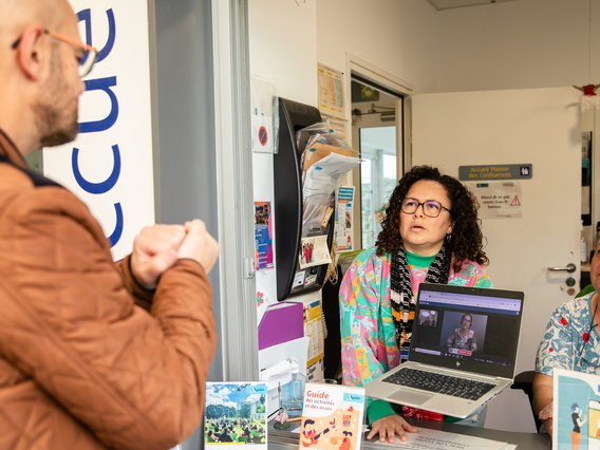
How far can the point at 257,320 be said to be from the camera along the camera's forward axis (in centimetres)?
158

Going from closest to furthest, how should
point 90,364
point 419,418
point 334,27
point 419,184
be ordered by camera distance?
1. point 90,364
2. point 419,418
3. point 419,184
4. point 334,27

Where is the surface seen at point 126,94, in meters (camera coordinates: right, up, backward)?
(-0.41, 0.31, -1.29)

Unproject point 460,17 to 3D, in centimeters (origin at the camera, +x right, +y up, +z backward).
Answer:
(127, 165, -427)

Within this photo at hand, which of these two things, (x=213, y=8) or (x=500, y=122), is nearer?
(x=213, y=8)

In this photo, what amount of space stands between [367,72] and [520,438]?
2.27 meters

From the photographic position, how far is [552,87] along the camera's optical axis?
386 centimetres

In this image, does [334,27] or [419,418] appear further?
[334,27]

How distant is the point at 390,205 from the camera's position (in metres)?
1.89

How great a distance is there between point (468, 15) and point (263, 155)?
128 inches

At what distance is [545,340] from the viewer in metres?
1.75

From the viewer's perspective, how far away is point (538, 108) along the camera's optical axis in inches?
139

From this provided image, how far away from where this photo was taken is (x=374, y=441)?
1373mm

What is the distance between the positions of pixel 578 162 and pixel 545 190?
0.87 ft

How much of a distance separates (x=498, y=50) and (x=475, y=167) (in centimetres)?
113

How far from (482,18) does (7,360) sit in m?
4.38

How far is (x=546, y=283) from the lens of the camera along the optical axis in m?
3.50

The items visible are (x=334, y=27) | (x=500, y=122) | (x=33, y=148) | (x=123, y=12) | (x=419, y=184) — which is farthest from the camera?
(x=500, y=122)

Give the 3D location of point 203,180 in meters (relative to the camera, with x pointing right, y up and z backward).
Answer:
(-0.26, 0.12, -1.46)

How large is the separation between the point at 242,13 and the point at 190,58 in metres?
0.19

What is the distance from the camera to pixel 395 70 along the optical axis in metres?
3.53

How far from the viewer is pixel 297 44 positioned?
6.35ft
